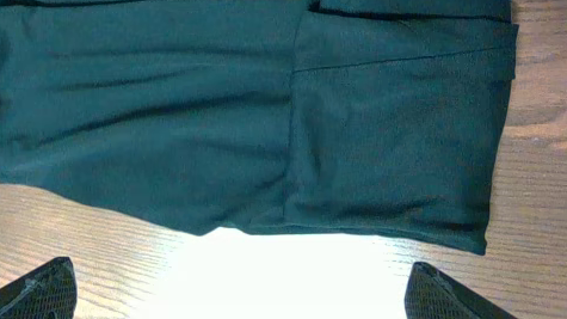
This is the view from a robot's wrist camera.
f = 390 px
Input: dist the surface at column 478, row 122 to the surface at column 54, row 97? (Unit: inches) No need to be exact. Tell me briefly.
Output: Straight line: 13 inches.
